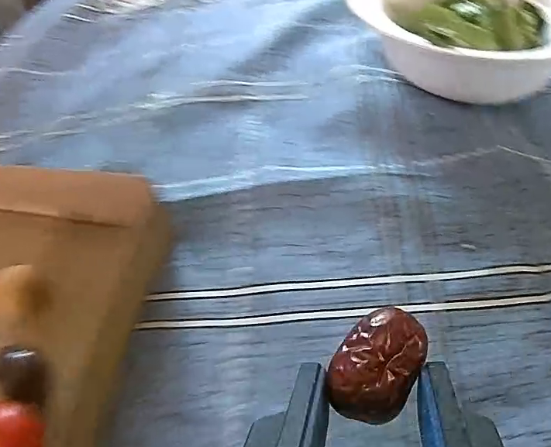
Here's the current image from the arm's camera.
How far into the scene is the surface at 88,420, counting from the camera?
6.8 in

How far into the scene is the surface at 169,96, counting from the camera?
12.4 in

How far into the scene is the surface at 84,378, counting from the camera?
6.5 in

